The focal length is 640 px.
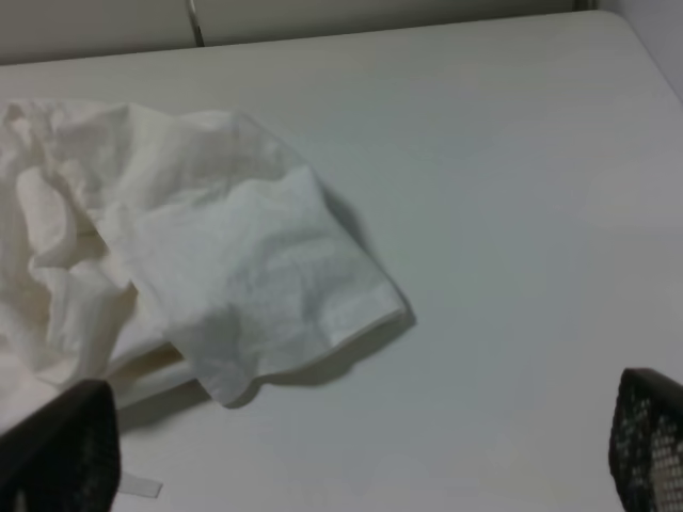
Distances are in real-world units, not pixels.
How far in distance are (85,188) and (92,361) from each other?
0.139m

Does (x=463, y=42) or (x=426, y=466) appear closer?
(x=426, y=466)

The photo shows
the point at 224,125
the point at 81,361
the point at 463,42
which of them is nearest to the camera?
the point at 81,361

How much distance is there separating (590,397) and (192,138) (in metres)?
0.302

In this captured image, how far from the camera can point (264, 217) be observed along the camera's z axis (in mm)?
414

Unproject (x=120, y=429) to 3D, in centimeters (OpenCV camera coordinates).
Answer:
(-12.8, 9.9, 37.9)

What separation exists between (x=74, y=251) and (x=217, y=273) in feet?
0.371

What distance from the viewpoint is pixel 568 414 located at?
36.2 cm

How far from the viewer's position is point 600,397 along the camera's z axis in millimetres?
367

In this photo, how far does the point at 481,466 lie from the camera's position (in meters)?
0.346

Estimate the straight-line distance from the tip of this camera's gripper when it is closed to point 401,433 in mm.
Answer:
253

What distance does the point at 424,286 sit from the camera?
0.430m

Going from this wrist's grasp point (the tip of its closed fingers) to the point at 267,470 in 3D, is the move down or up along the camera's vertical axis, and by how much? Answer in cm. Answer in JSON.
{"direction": "down", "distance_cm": 8.5}

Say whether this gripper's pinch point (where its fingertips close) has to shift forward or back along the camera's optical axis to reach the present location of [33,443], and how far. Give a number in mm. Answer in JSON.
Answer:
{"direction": "back", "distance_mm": 26}

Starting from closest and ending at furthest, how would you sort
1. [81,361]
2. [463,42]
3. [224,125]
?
[81,361], [224,125], [463,42]

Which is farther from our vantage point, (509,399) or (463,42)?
(463,42)

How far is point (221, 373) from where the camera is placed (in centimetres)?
37.4

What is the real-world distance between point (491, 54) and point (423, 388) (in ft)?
1.155

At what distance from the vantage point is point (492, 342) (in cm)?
39.6

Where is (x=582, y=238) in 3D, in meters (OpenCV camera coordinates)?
(0.167, -0.015, 0.446)

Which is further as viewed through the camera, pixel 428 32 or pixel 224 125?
pixel 428 32

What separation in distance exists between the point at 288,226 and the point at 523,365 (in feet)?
0.546

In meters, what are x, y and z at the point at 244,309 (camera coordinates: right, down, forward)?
(-0.056, 0.029, 0.378)

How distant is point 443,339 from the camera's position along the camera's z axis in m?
0.401

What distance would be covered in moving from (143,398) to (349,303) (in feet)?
0.438

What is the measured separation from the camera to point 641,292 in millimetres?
413

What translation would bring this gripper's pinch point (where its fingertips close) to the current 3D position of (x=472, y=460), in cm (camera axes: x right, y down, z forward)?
(6.7, 7.7, 22.9)
